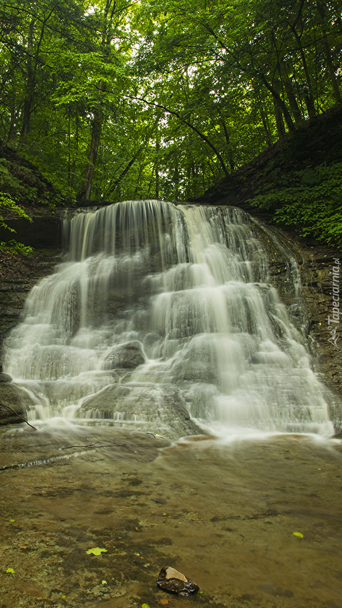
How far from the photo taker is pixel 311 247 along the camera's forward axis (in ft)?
32.8

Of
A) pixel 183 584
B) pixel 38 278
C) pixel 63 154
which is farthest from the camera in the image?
pixel 63 154

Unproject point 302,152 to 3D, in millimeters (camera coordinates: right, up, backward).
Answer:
(4915, 5672, -12078)

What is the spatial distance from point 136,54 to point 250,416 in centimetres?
1538

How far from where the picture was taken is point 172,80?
1462cm

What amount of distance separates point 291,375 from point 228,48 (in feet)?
39.9

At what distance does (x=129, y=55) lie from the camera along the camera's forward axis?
17203 mm

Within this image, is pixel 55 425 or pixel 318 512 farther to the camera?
pixel 55 425

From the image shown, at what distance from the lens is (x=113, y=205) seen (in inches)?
471

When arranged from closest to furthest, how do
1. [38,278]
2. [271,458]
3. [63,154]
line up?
[271,458] → [38,278] → [63,154]

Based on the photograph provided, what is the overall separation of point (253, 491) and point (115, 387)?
387 centimetres

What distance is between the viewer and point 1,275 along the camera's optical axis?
1000cm

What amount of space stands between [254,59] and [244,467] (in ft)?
44.2

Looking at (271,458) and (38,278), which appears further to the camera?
(38,278)

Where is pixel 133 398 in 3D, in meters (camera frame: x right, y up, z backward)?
(-0.68, -1.72, -5.89)

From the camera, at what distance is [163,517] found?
241cm

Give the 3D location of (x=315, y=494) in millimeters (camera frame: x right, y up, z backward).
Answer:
(1336, -1756, -2977)

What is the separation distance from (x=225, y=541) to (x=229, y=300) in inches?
257

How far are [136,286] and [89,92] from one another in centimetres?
828

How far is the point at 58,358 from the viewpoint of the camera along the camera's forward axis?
754cm

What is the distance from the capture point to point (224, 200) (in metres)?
14.4

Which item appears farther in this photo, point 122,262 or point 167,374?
point 122,262

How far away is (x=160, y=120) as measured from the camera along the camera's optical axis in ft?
54.1
